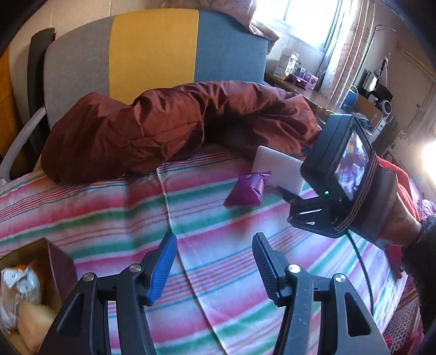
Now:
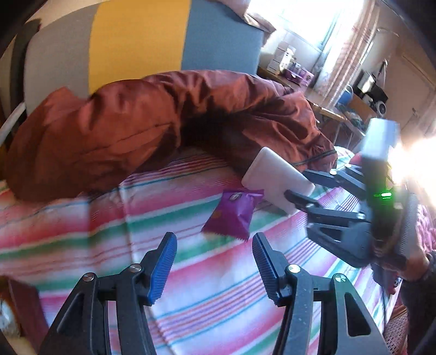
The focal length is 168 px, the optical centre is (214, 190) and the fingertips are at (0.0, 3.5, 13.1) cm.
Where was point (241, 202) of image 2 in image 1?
[254, 179]
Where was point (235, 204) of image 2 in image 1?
[249, 181]
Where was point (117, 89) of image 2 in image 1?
[157, 95]
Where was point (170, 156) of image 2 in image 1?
[196, 149]
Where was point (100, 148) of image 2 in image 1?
[148, 136]
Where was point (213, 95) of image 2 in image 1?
[229, 101]
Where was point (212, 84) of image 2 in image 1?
[227, 92]
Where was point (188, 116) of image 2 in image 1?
[210, 117]
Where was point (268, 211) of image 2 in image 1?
[273, 193]
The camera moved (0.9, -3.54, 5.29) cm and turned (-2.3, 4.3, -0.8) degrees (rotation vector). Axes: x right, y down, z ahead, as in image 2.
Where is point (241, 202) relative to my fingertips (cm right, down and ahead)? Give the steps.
Same point in image 1: (254, 179)
Lens distortion: small
With the camera's turn undone = (254, 179) rotated by (2.3, -4.3, 0.8) degrees = (241, 173)
Parallax in y = 173 - 202 = -29 px
Pixels from centre = 173 - 190 = -17 px
Depth = (focal length × move down - pixels from centre × move ahead) / parallax = (168 × (-3.54) - (-17) × 5.29) / (-29) = (-594.72 - (-89.93)) / (-29) = -504.79 / (-29) = 17.4 cm
Right of the camera = (x - centre x) × depth / focal length = (241 - 214) × 17.4 / 168 = 2.8 cm
Down from the camera = (y - centre y) × depth / focal length = (202 - 190) × 17.4 / 168 = 1.2 cm
Offset = (right, down, depth) - fingertips = (2.8, 1.2, 17.4) - (0.0, 3.5, 13.1) = (2.8, -2.3, 4.3) cm
Between the fingers? no
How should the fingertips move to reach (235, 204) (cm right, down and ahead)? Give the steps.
Same point in image 1: (249, 181)
Lens distortion: small
With the camera's turn undone = (249, 181) rotated by (2.3, -4.3, 0.8) degrees = (236, 175)
Parallax in y = 175 - 204 = -29 px
Pixels from centre = 175 - 190 = -15 px
Depth = (focal length × move down - pixels from centre × move ahead) / parallax = (168 × (-3.54) - (-15) × 5.29) / (-29) = (-594.72 - (-79.35)) / (-29) = -515.37 / (-29) = 17.8 cm
Right of the camera = (x - centre x) × depth / focal length = (235 - 214) × 17.8 / 168 = 2.2 cm
Down from the camera = (y - centre y) × depth / focal length = (204 - 190) × 17.8 / 168 = 1.5 cm
Offset = (right, down, depth) - fingertips = (2.2, 1.5, 17.8) - (0.0, 3.5, 13.1) = (2.2, -2.0, 4.7) cm
Between the fingers? no
